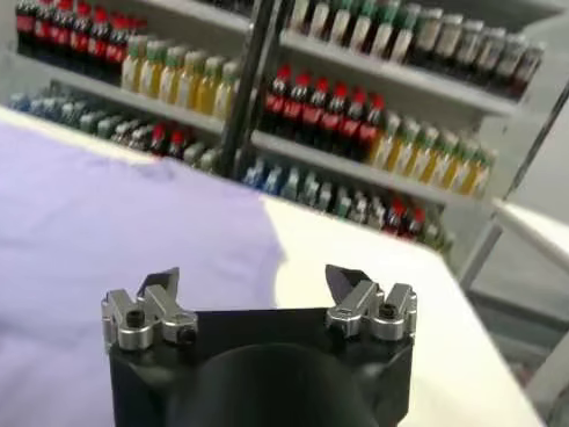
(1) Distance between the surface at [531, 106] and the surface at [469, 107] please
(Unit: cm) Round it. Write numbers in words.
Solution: Twenty centimetres.
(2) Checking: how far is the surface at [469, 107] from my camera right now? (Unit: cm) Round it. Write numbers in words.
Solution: One hundred thirty-seven centimetres.
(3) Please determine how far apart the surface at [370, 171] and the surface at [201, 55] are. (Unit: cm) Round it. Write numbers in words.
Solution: Seventy-one centimetres.
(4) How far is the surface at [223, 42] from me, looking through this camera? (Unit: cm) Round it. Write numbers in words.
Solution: One hundred thirty-six centimetres.
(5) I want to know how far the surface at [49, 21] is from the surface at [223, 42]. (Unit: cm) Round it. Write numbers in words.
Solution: Sixty centimetres.
